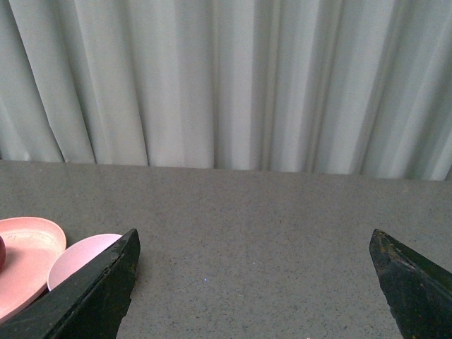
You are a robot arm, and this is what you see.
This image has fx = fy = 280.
Taken left-right from the claw, the plate located at (x=83, y=251) is located 23.4 cm left.
For the fingertips to be even with the plate located at (x=83, y=251), the arm must advance 24.3 cm.
